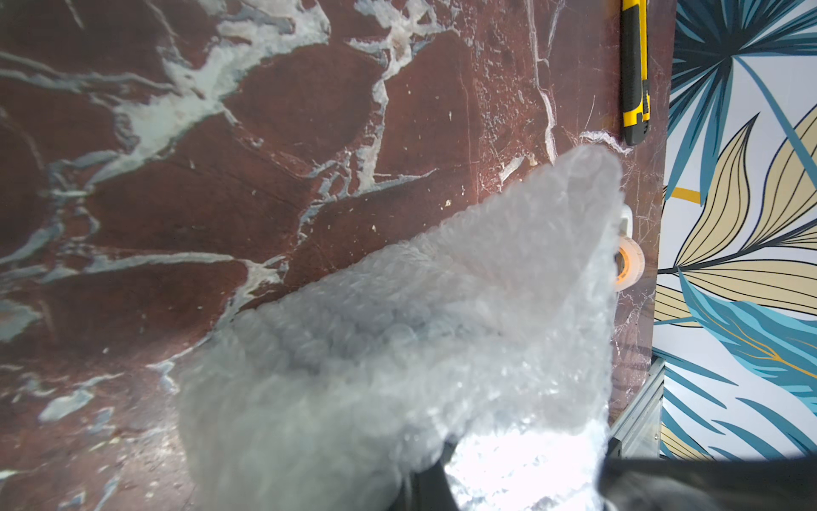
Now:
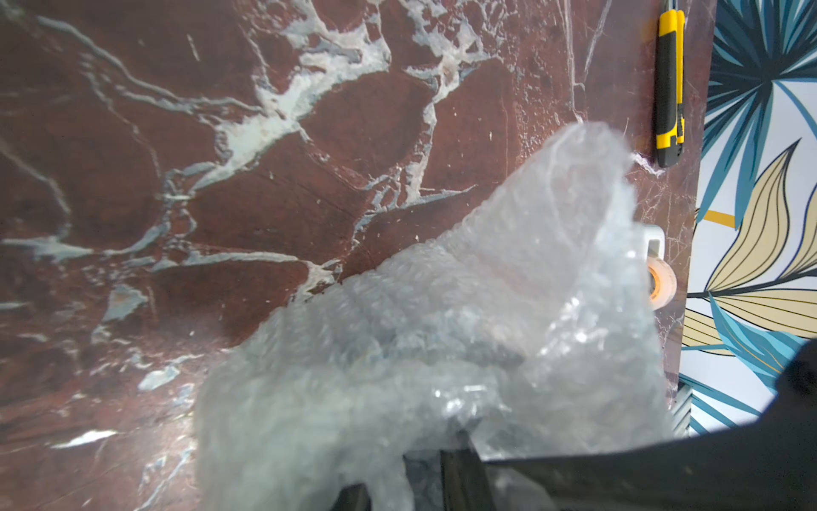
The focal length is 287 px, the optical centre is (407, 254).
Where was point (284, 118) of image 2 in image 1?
[202, 97]
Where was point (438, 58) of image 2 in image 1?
[386, 29]
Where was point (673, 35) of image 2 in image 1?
[636, 9]
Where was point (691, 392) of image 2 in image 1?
[663, 364]
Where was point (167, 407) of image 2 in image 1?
[81, 436]
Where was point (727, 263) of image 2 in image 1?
[694, 238]
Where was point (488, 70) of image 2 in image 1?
[444, 43]
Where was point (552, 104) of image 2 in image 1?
[515, 81]
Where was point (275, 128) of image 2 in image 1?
[192, 110]
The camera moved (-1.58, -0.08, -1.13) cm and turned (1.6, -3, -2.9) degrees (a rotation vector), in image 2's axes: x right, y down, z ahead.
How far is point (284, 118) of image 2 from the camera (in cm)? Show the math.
Match in image 1: (202, 97)
Lens distortion: small, but non-square pixels can throw off triangulation
Depth by eye ≈ 12.9 cm
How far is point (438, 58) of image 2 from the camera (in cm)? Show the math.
Match in image 1: (386, 29)
Lens distortion: small, but non-square pixels can throw off triangulation
Depth by eye ≈ 16.6 cm
